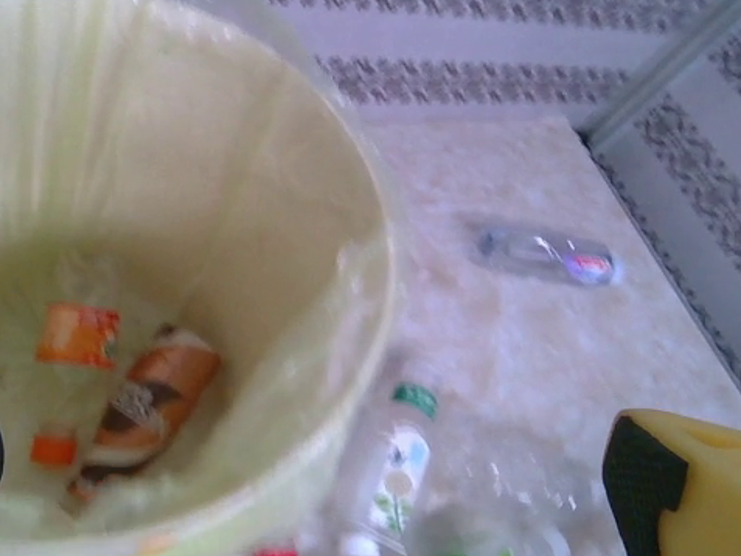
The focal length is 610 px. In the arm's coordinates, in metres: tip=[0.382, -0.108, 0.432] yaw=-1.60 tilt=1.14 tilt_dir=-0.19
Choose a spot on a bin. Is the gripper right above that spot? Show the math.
Bin: pixel (378, 284)
Spot straight below the gripper: (171, 551)
Gap right in the image ≈ 0.074 m
Gap up in the image ≈ 0.106 m
Image right, in the arm's axes = (cos(yaw), sin(yaw)) = (cos(-1.60), sin(-1.60)) = (-0.029, -1.000)
Image up, in the arm's axes = (-sin(yaw), cos(yaw)) = (1.000, -0.029)
Move = gap right × image right + gap up × image up = 0.074 × (-0.029, -1.000) + 0.106 × (1.000, -0.029) = (0.104, -0.077) m
Target = tip + move = (0.382, -0.108) + (0.104, -0.077) = (0.486, -0.185) m
Distance to move = √(0.104² + (-0.077)²) = 0.129 m
Lined up (within 0.02 m)? 0.129 ≥ 0.02, so no
